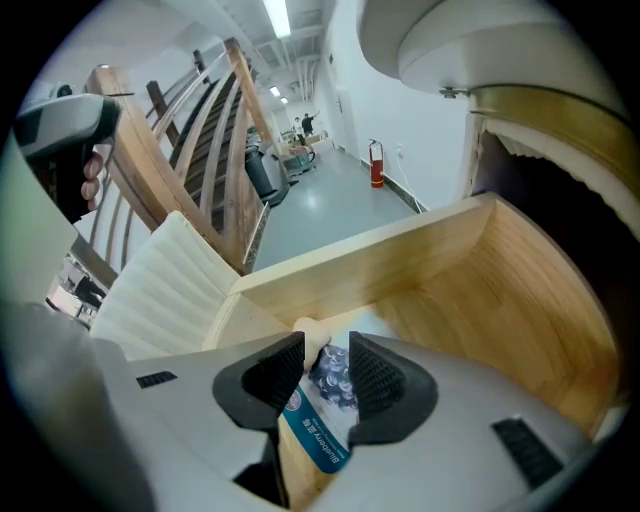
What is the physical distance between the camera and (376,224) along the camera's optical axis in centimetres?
114.9

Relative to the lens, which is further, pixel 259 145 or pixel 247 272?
pixel 259 145

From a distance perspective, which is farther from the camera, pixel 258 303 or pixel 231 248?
pixel 231 248

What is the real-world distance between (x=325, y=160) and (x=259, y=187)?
77.38 inches

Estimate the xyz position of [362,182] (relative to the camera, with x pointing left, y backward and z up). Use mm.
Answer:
(-468, -1725, 929)

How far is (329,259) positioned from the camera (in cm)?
11.3

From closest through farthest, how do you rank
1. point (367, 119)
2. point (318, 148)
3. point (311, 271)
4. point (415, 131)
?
1. point (311, 271)
2. point (415, 131)
3. point (367, 119)
4. point (318, 148)

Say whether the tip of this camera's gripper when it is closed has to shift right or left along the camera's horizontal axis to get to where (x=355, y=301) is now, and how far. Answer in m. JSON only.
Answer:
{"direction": "right", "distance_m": 0.042}

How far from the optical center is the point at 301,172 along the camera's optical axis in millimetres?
2521

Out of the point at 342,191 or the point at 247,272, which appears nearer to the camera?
the point at 247,272

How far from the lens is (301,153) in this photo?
229.6cm

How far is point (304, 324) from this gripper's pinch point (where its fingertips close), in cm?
5.7

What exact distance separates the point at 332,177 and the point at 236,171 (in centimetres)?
136.2

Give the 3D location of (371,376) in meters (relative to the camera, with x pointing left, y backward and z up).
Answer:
(-0.029, -0.076, -0.072)

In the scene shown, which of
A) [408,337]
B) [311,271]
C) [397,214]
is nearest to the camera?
[311,271]

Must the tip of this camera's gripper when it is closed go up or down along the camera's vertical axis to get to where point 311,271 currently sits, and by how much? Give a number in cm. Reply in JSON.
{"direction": "up", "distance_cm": 4.2}

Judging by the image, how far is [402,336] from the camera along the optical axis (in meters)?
0.147

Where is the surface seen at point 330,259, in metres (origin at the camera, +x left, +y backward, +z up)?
(-0.004, -0.113, -0.001)

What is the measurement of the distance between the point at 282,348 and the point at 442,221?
0.502ft

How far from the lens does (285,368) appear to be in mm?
75

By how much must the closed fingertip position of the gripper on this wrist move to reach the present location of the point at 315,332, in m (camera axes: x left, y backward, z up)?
(0.003, -0.046, -0.027)

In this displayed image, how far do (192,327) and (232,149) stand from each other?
1607 mm

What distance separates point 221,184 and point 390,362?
1432 mm

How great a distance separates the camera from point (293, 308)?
5.84 inches

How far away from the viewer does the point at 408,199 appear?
113.5 centimetres

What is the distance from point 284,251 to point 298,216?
0.492 m

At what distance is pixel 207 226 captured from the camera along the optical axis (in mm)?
566
